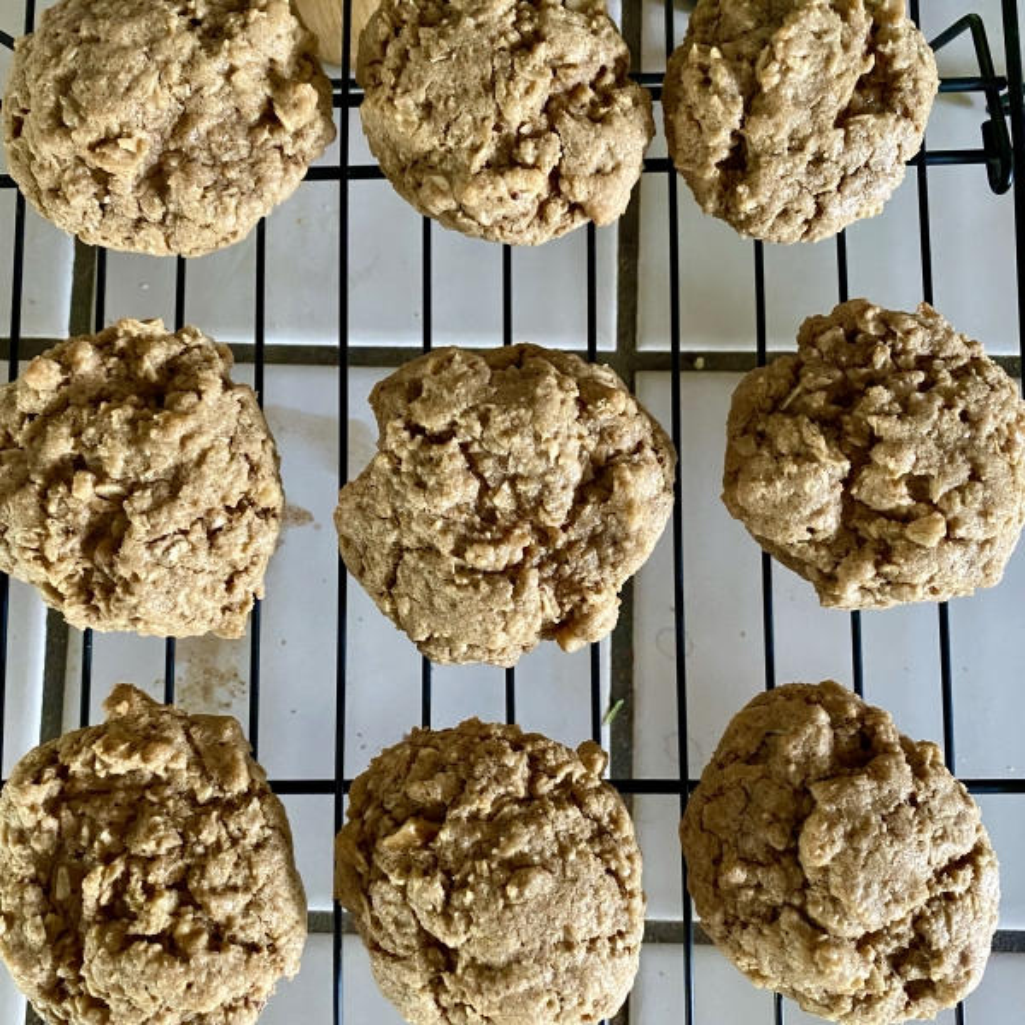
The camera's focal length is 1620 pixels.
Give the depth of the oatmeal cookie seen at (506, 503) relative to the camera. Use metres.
About 0.312m.
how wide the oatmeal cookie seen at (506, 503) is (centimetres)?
About 6.5cm.
